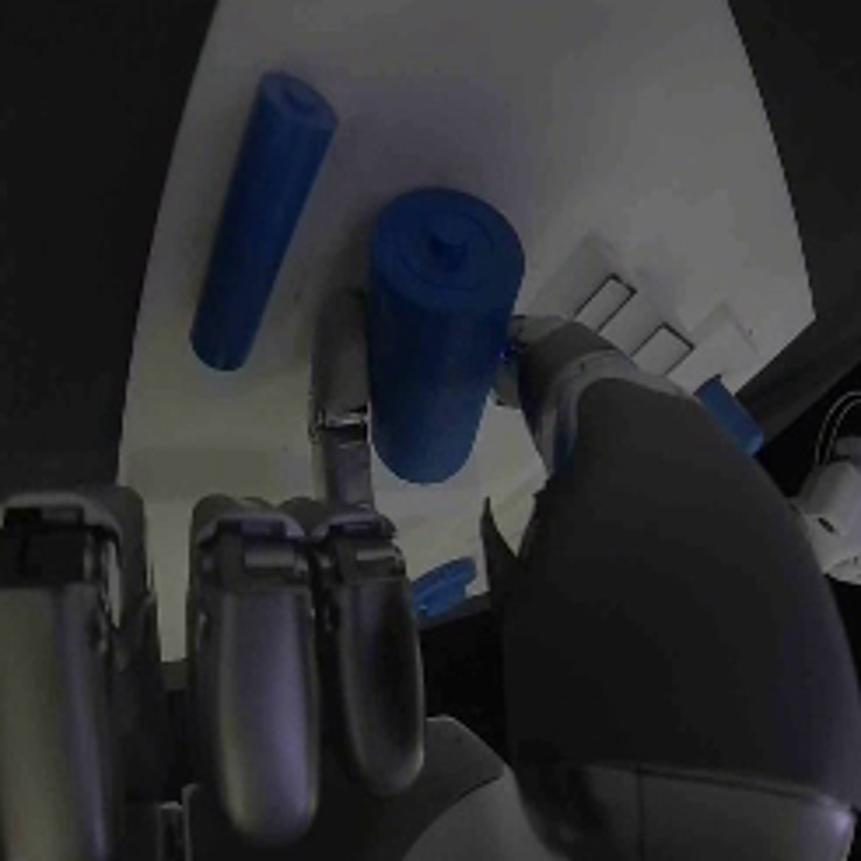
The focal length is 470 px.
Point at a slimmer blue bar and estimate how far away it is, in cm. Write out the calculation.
Position in the image: (260, 218)
Opposite edges: (210, 368), (304, 86)
Span in pixels = √((304 - 210)² + (368 - 86)²) = 297 px
True span ≈ 5.0 cm
Distance from the camera = focal length × true span / span in pixels = 470 × 5.0 / 297 = 7.9 cm
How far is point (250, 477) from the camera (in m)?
0.160
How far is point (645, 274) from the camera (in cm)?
15.8
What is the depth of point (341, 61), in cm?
7.3
